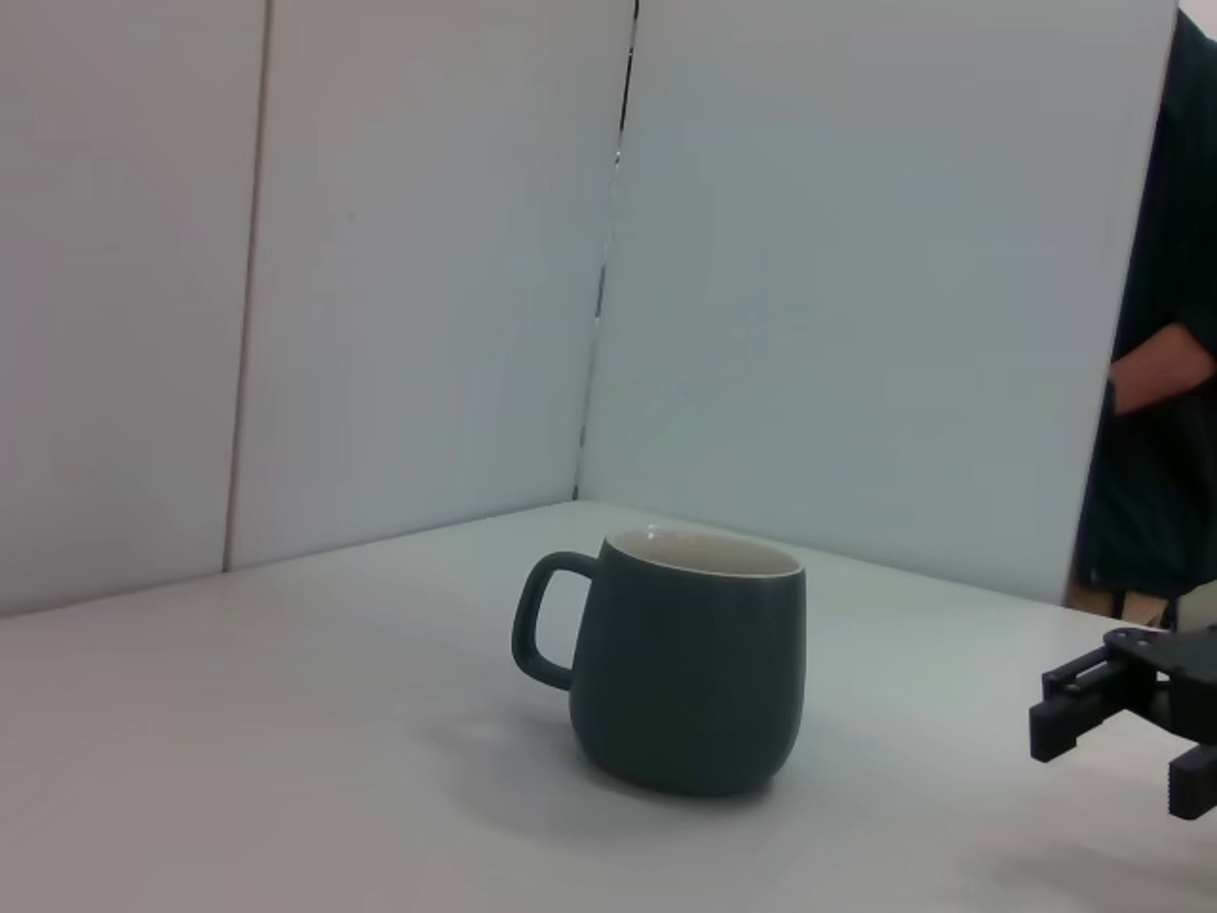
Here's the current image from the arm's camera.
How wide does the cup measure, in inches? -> ~5.0 in
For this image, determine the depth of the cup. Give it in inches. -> ~17.0 in
